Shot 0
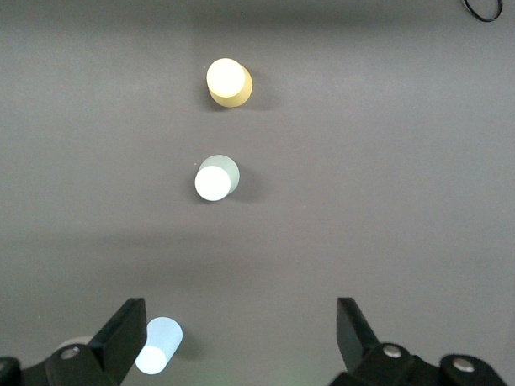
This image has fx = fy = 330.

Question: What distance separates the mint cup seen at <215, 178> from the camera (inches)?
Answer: Looks like 19.7 inches.

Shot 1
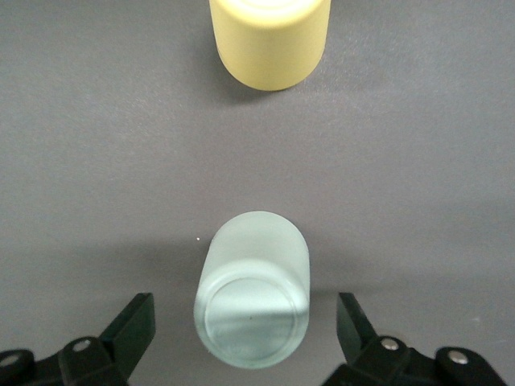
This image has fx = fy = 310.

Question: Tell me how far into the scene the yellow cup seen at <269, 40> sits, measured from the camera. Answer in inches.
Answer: It's roughly 6.2 inches from the lens.

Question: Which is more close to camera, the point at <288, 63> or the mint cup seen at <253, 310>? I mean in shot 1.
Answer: The mint cup seen at <253, 310>, I think.

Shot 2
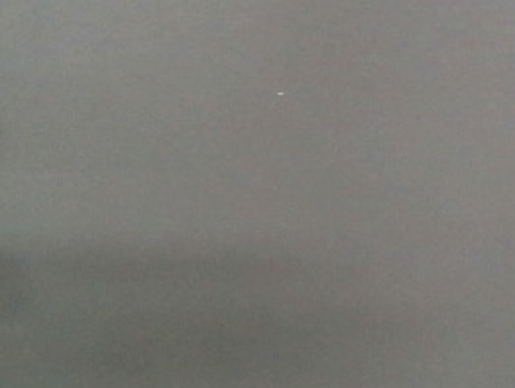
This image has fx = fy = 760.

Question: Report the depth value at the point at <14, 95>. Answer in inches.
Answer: The point at <14, 95> sits about 25.4 inches away.

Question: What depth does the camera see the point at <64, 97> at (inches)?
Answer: It's 25.1 inches away.

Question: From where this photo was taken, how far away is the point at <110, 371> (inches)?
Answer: Its depth is about 26.9 inches.

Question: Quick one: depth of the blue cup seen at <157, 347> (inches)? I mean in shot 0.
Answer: The depth is 22.8 inches.

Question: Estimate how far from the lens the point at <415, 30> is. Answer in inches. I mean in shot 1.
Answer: 8.4 inches or so.

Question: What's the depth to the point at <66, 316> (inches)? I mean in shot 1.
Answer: The point at <66, 316> sits about 9.4 inches away.

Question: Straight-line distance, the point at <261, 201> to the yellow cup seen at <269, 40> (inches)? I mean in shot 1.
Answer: Approximately 4.3 inches.

